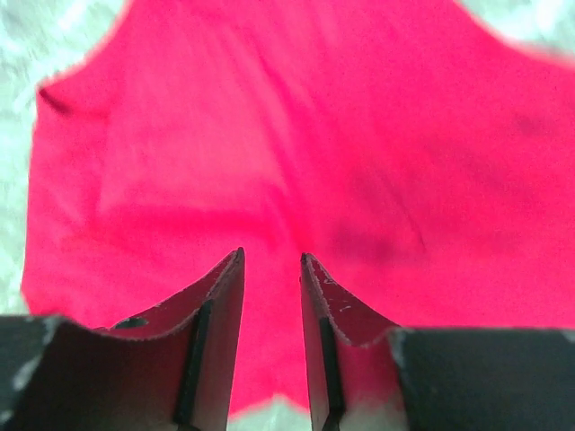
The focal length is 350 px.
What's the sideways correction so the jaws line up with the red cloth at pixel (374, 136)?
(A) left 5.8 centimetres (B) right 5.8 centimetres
B

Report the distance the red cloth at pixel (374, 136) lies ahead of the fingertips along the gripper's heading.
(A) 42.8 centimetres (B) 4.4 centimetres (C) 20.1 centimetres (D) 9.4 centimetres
D

